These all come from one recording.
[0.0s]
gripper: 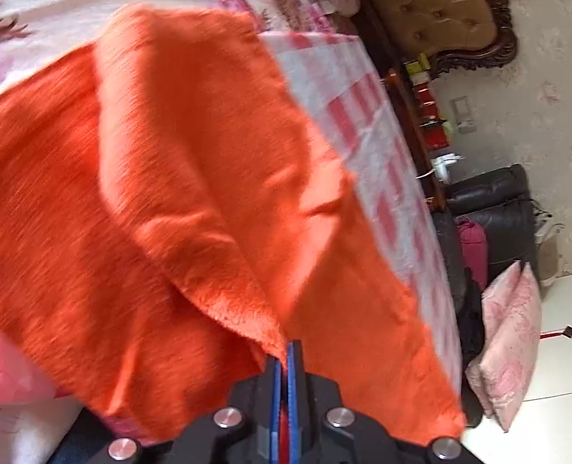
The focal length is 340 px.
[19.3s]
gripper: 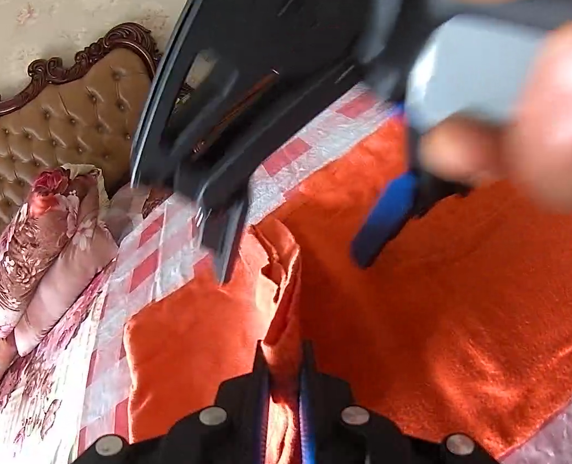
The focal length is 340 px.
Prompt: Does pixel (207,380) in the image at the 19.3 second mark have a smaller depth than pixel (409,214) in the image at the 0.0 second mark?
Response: Yes

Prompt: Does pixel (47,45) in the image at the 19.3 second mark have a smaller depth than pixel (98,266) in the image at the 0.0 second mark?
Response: No

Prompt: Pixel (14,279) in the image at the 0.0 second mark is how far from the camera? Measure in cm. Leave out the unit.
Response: 7.2

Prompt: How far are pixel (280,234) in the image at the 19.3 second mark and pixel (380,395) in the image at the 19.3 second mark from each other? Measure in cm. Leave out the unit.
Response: 13.6

